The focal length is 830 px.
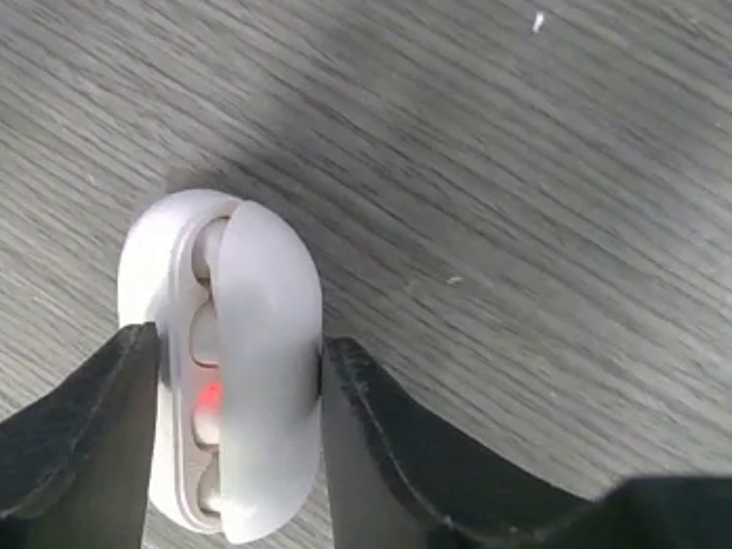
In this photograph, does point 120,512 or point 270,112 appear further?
point 270,112

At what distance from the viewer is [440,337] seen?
0.548ft

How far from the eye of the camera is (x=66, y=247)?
175mm

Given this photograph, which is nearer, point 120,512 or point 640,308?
point 120,512

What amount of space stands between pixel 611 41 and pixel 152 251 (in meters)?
0.088

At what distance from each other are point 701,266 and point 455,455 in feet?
0.276

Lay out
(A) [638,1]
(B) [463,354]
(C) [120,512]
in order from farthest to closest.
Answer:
(B) [463,354] > (A) [638,1] > (C) [120,512]

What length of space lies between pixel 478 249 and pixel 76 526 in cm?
9.9

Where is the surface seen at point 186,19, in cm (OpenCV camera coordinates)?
(-3.5, -5.0, 15.8)

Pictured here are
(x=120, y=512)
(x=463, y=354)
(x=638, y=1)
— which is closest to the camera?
(x=120, y=512)

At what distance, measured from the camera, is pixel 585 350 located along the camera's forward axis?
0.536 ft

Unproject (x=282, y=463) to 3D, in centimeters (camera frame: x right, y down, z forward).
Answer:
(-1.5, 3.5, 15.0)

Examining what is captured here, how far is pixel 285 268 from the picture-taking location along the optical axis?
0.145 meters

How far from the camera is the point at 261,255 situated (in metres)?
0.143

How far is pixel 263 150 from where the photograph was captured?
16.3 cm

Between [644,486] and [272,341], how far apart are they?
10.9 centimetres

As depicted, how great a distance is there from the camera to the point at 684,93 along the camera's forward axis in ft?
0.490

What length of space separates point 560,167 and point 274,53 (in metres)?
0.058

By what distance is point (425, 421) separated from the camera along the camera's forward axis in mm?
103

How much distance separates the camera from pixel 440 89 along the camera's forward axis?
155 mm

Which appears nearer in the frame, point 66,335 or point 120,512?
point 120,512

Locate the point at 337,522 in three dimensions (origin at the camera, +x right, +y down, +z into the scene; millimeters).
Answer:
(-4, 37, 125)

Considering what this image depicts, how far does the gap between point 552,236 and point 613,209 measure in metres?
0.012
